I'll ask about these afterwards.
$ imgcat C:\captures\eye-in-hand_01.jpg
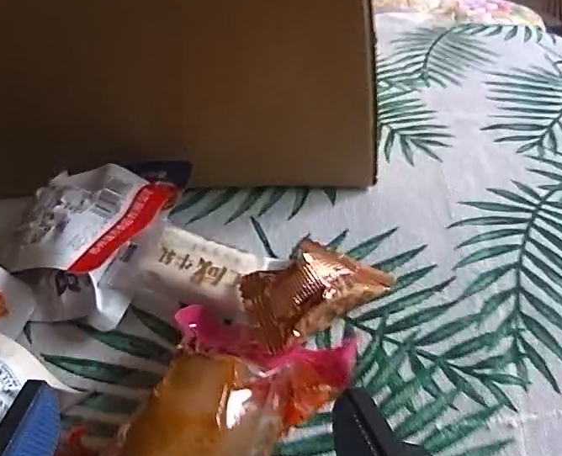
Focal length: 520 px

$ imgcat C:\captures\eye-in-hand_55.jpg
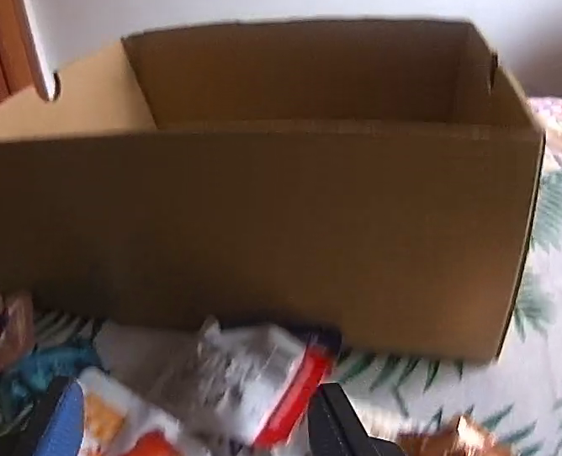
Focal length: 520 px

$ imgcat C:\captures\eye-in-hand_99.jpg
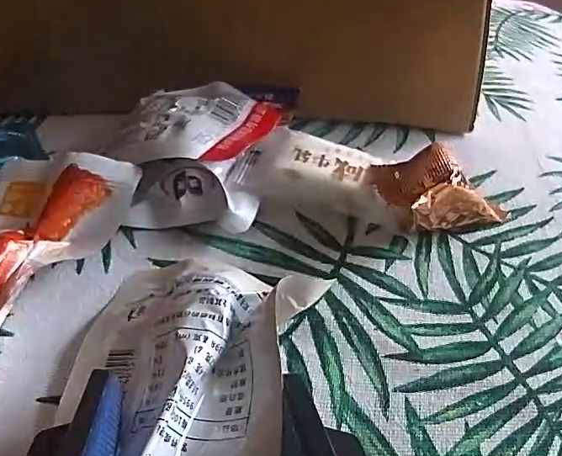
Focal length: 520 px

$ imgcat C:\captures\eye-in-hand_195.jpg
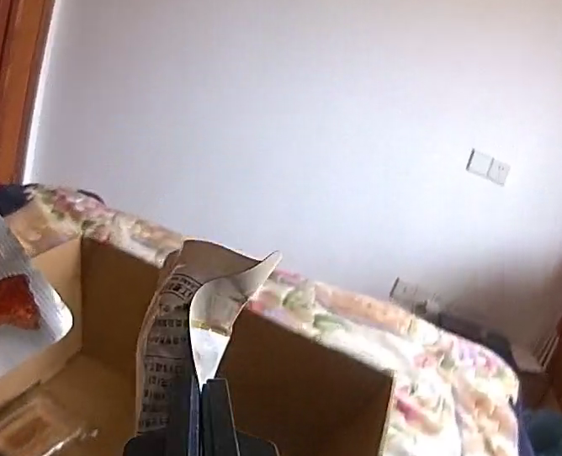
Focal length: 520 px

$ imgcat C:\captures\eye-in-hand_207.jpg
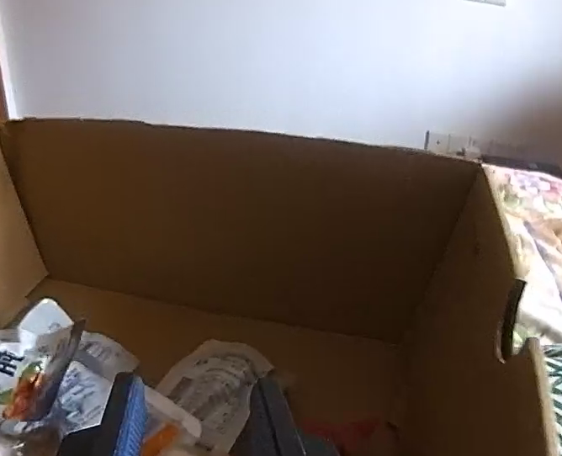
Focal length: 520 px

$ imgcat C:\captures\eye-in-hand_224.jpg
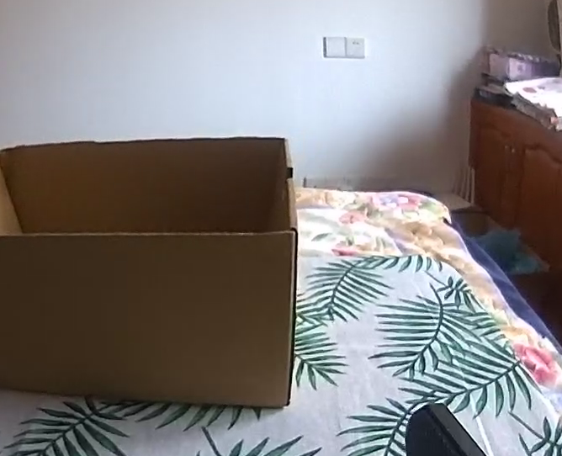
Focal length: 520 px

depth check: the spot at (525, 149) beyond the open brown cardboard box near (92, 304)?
yep
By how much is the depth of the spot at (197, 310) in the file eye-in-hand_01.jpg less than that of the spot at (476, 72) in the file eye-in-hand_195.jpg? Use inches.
64 inches
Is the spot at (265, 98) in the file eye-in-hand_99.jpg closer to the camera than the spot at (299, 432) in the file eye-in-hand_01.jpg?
nope
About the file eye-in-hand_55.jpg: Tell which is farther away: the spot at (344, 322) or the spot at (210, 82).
the spot at (210, 82)
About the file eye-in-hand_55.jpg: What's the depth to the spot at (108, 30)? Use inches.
79 inches
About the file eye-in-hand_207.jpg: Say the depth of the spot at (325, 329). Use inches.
12 inches
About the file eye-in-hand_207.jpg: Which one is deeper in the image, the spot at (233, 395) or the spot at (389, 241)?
the spot at (389, 241)
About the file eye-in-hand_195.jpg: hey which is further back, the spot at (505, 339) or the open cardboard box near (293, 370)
the spot at (505, 339)
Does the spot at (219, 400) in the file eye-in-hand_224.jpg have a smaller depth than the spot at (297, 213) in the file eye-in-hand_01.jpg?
nope
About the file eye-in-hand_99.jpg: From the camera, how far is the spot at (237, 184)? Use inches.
7 inches
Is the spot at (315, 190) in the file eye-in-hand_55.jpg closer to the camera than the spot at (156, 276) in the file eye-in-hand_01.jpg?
nope
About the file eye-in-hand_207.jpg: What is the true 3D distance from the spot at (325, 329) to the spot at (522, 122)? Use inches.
71 inches
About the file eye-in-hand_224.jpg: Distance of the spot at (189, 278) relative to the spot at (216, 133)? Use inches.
74 inches
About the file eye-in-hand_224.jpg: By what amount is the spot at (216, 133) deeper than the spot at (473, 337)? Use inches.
67 inches
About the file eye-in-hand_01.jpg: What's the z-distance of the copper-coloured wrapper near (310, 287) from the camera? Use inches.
6 inches
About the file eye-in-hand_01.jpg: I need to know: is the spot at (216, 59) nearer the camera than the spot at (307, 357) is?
nope
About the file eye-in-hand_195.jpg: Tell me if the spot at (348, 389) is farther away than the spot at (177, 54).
nope
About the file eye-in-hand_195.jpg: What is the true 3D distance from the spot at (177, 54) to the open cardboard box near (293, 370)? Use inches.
71 inches
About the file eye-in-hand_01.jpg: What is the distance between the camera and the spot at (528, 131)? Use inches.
10 inches
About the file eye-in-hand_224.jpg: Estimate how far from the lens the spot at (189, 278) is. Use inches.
11 inches
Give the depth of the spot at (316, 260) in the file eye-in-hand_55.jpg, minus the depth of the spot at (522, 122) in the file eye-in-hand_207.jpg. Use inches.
-63 inches
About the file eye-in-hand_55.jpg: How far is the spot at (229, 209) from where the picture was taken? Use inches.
9 inches
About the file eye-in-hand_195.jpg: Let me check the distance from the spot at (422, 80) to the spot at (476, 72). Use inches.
8 inches
